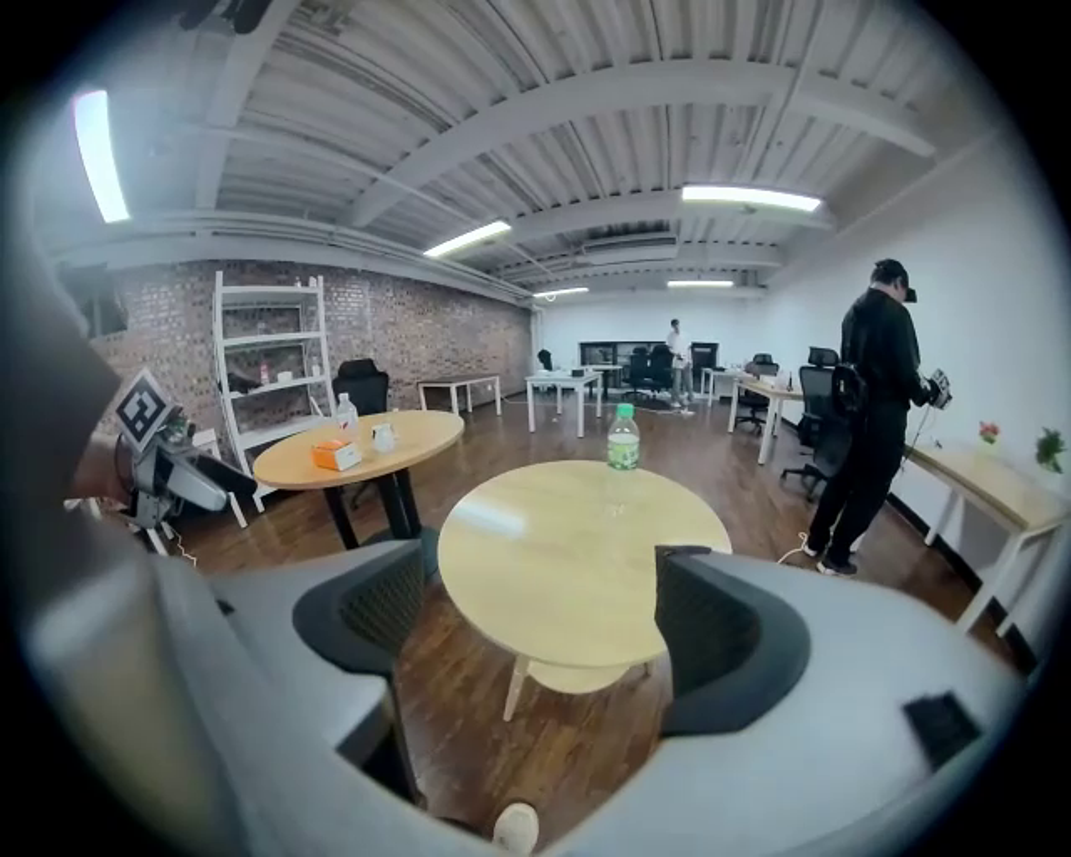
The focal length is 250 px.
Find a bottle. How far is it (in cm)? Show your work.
Location: (623, 436)
Edge pixels: (624, 404), (624, 469)
Apparent size = 469 - 404 = 65 px
Real size ~ 12.5 cm
Depth = focal length * real size / apparent size = 250 * 12.5 / 65 = 48.1 cm
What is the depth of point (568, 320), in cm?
619.3
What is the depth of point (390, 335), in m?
3.251
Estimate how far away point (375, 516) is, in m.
1.619
